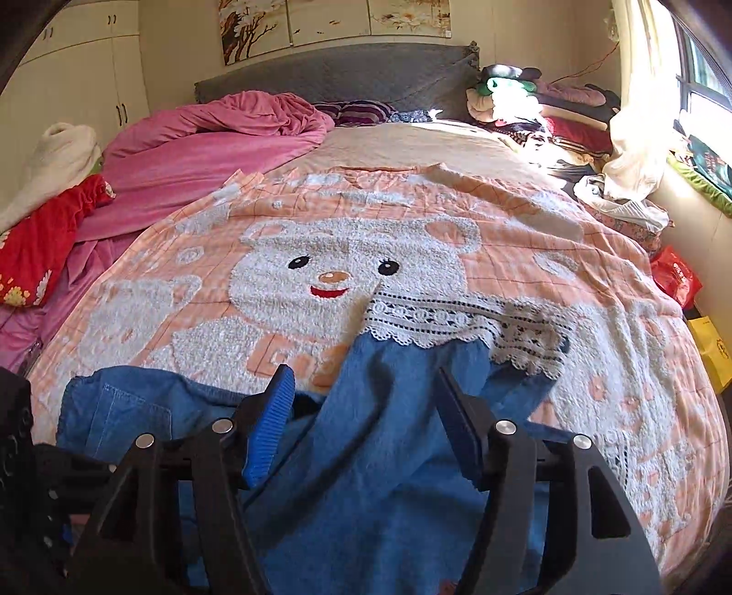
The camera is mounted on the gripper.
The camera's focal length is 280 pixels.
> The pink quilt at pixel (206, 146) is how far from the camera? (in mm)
Somewhere near 591 millimeters.
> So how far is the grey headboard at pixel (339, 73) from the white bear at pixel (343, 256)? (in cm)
My estimate is 193.8 centimeters.
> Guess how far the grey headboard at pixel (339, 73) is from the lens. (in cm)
About 147.9 centimeters from the camera.
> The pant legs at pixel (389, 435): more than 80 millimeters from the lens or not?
Yes.
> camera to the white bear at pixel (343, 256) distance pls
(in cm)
32.9 centimeters or so.
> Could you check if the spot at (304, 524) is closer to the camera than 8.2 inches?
Yes.
